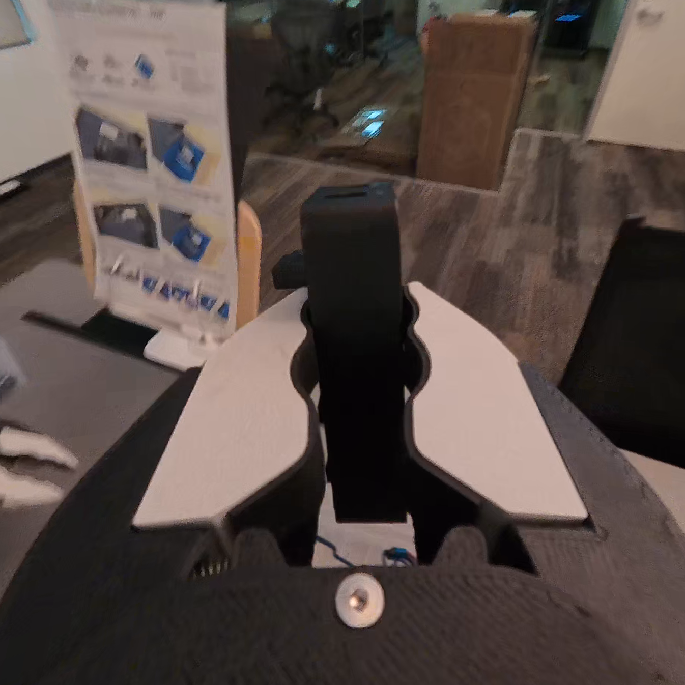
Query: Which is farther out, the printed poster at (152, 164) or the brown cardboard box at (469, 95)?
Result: the brown cardboard box
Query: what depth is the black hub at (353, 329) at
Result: approx. 0.11 m
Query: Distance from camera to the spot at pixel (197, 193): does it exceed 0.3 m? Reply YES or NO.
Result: YES
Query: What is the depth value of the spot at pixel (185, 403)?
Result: approx. 0.09 m
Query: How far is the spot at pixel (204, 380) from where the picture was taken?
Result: approx. 0.09 m
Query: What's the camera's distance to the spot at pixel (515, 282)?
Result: approx. 2.04 m
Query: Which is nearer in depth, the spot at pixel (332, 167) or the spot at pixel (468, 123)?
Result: the spot at pixel (468, 123)
